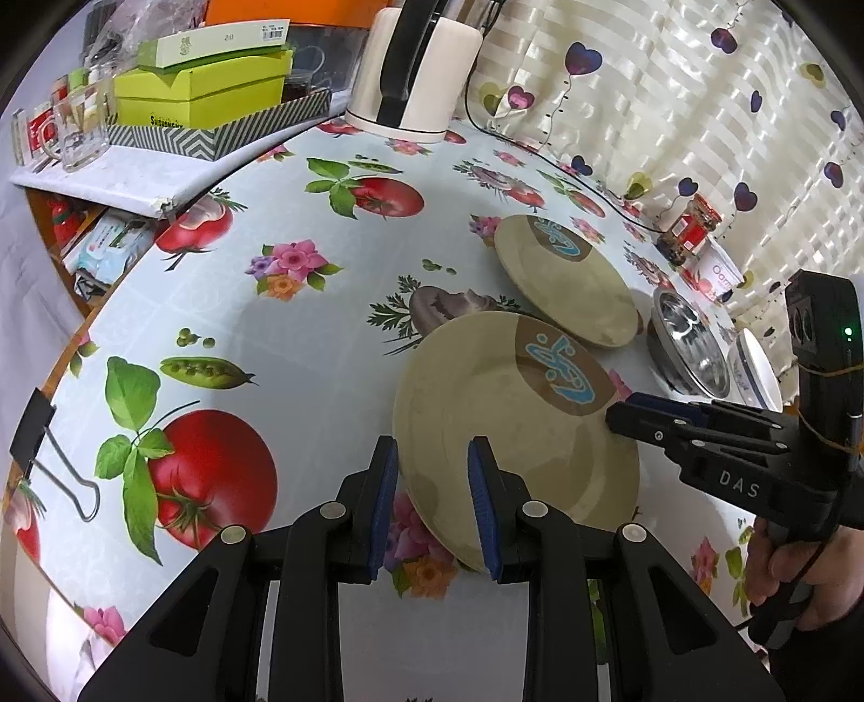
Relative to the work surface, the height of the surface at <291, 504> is 0 inches.
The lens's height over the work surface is 6 inches.
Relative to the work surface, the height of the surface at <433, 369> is 1 inch.
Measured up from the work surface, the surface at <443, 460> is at 1 inch.
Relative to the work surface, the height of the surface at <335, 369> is 0 inches.
